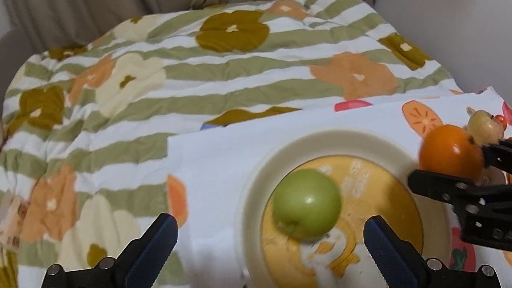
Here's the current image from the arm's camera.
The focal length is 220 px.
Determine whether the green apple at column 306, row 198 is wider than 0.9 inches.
yes

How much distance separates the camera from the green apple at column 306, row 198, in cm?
15.4 centimeters

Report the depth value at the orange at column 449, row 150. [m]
0.120 meters

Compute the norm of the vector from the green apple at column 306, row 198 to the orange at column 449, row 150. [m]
0.111 meters

